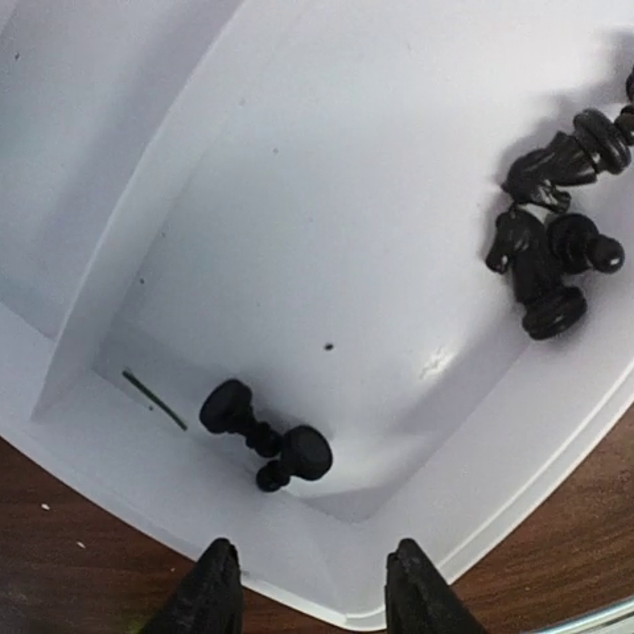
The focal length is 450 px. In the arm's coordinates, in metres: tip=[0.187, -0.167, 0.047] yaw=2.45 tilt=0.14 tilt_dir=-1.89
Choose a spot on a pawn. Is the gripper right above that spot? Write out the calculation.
Pawn: at (307, 455)
Going straight down, the gripper lands at: (318, 486)
Gap right in the picture ≈ -0.003 m
Gap up in the picture ≈ 0.011 m
Picture right, in the arm's axes = (cos(yaw), sin(yaw)) = (cos(2.45), sin(2.45)) = (-0.770, 0.638)
Picture up, in the arm's axes = (-sin(yaw), cos(yaw)) = (-0.638, -0.770)
Move = gap right × picture right + gap up × picture up = -0.003 × (-0.770, 0.638) + 0.011 × (-0.638, -0.770) = (-0.005, -0.010) m
Goal = tip + move = (0.187, -0.167) + (-0.005, -0.010) = (0.182, -0.177) m
Distance to move = √((-0.005)² + (-0.010)²) = 0.011 m
Lined up (within 0.02 m)? 0.011 < 0.02, so yes
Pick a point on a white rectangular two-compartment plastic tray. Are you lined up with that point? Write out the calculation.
White rectangular two-compartment plastic tray: at (186, 194)
Going straight down, the gripper lands at: (318, 486)
Gap right in the picture ≈ -0.033 m
Gap up in the picture ≈ 0.079 m
Picture right, in the arm's axes = (cos(yaw), sin(yaw)) = (cos(2.45), sin(2.45)) = (-0.770, 0.638)
Picture up, in the arm's axes = (-sin(yaw), cos(yaw)) = (-0.638, -0.770)
Move = gap right × picture right + gap up × picture up = -0.033 × (-0.770, 0.638) + 0.079 × (-0.638, -0.770) = (-0.025, -0.082) m
Goal = tip + move = (0.187, -0.167) + (-0.025, -0.082) = (0.162, -0.249) m
Distance to move = √((-0.025)² + (-0.082)²) = 0.086 m
Lined up (within 0.02 m)? 0.086 ≥ 0.02, so no
